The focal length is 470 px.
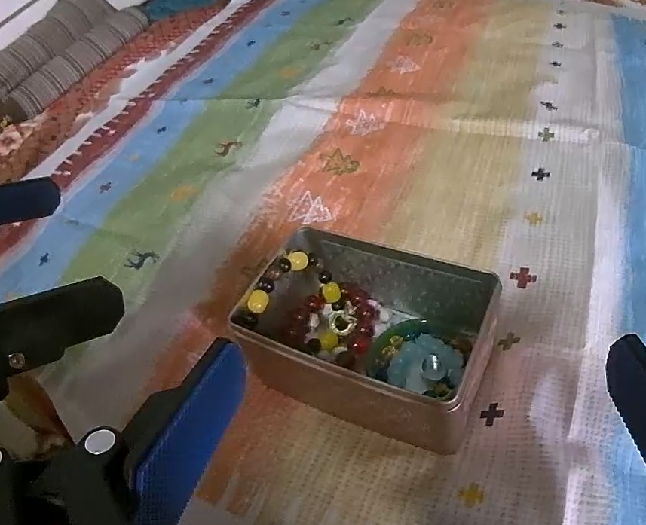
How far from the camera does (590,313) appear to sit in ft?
0.92

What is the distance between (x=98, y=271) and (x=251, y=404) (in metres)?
0.22

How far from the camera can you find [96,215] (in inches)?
18.66

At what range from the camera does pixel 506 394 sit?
26.4 centimetres

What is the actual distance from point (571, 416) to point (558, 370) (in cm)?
3.2

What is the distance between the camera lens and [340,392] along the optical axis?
9.92 inches

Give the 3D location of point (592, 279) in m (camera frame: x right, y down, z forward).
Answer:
(0.196, 0.015, 0.300)

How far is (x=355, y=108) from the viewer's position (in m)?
0.50

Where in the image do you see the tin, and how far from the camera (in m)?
(359,405), 0.252 m

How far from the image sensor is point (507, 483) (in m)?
0.22

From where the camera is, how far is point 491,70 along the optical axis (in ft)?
1.65

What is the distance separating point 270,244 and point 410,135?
18.6 centimetres

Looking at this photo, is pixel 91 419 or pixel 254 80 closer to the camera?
pixel 91 419

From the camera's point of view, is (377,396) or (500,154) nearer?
(377,396)

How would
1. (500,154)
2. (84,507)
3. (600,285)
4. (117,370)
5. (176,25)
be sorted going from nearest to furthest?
(84,507)
(600,285)
(117,370)
(500,154)
(176,25)

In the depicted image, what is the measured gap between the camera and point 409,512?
22.9cm

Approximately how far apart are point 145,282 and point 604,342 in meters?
0.37

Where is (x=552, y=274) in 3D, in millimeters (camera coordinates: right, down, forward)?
(169, 11, 315)
